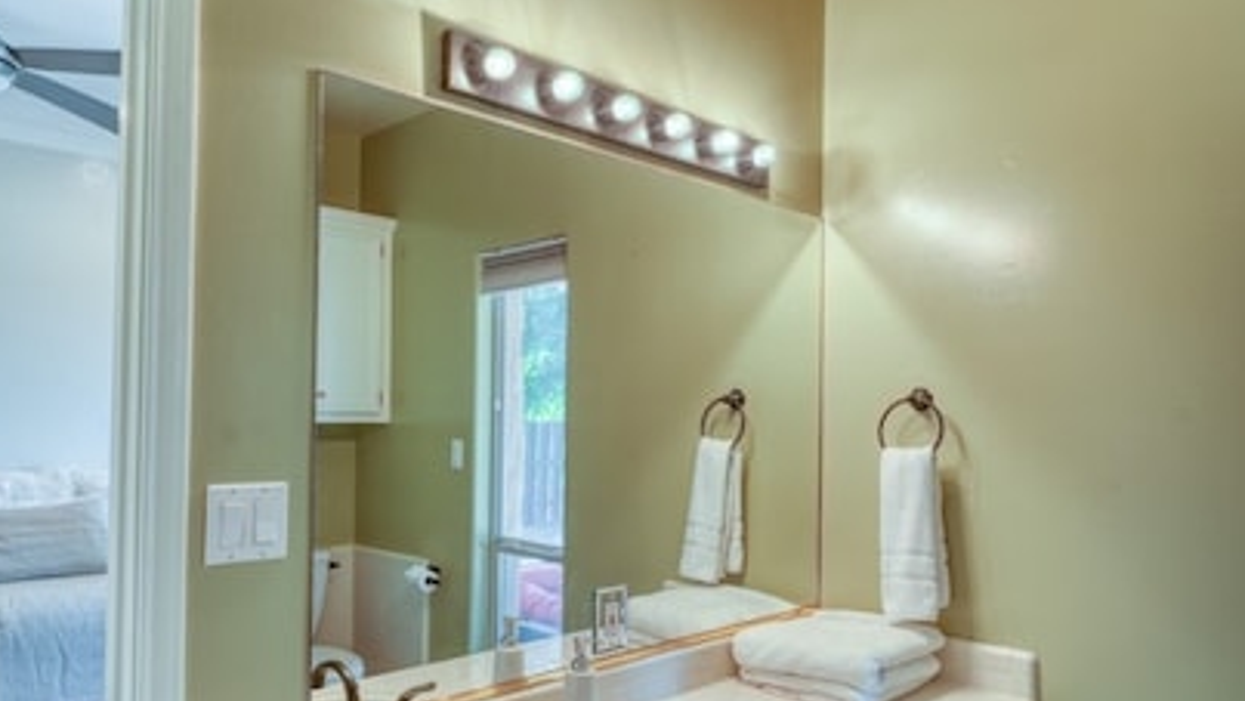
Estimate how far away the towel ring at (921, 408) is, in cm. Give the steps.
Edges: (876, 425), (946, 425)
Real span ≈ 16.9 cm
Span in pixels = 946 − 876 = 70 px
Focal length ≈ 870 px
Distance from the camera = focal length × real span / span in pixels = 870 × 16.9 / 70 = 210.0 cm
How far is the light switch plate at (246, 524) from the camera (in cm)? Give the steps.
Edges: (246, 482), (246, 563)
Real span ≈ 12.1 cm
Span in pixels = 563 − 482 = 81 px
Distance from the camera = focal length × real span / span in pixels = 870 × 12.1 / 81 = 130.0 cm
